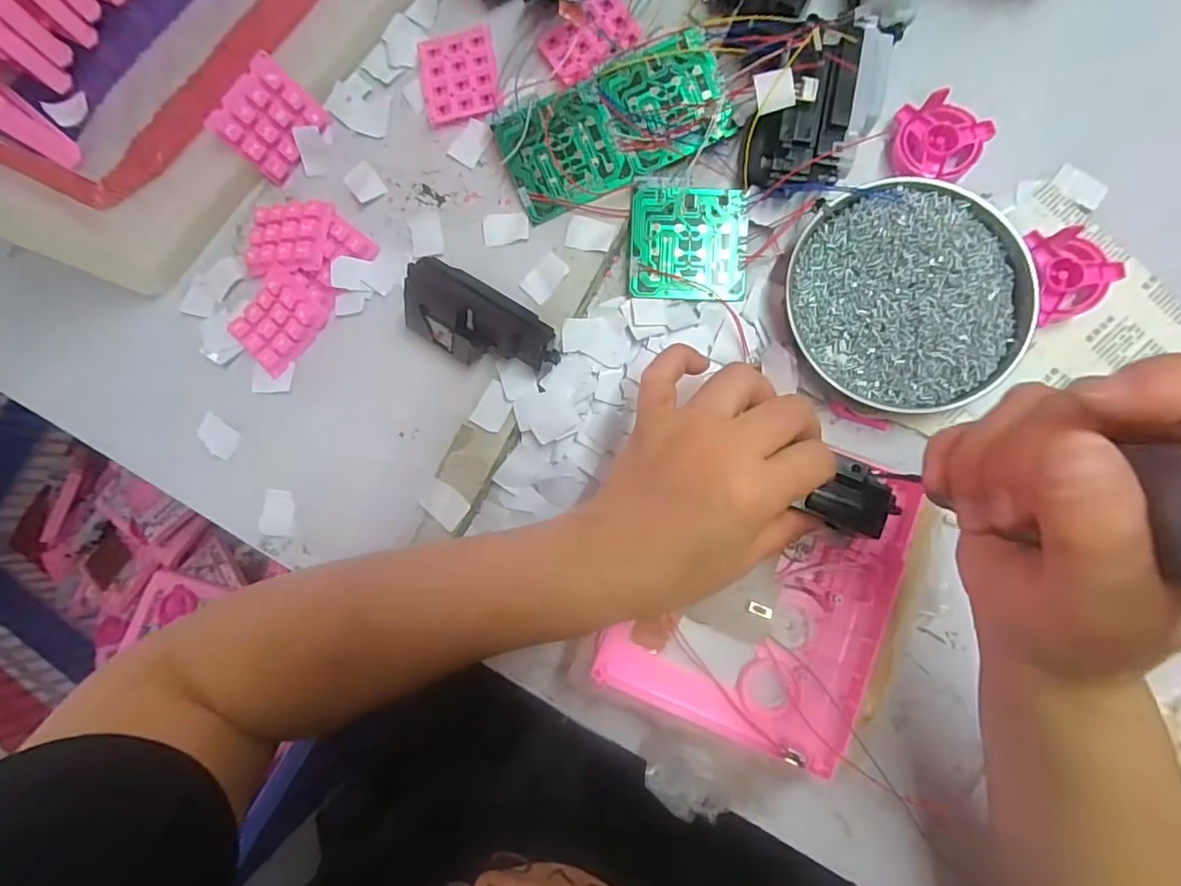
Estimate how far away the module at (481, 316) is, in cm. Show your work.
Opposite edges: (406, 270), (559, 361)
Physical size ~ 10.8 cm
Apparent size = sqrt((559 - 406)**2 + (361 - 270)**2) = 178 px
Focal length ~ 560 px
Depth = focal length * physical size / apparent size = 560 * 10.8 / 178 = 34.0 cm
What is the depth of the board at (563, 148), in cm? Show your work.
Opposite edges: (532, 97), (580, 206)
Physical size ~ 7.5 cm
Apparent size = sqrt((580 - 532)**2 + (206 - 97)**2) = 119 px
Depth = focal length * physical size / apparent size = 560 * 7.5 / 119 = 35.3 cm
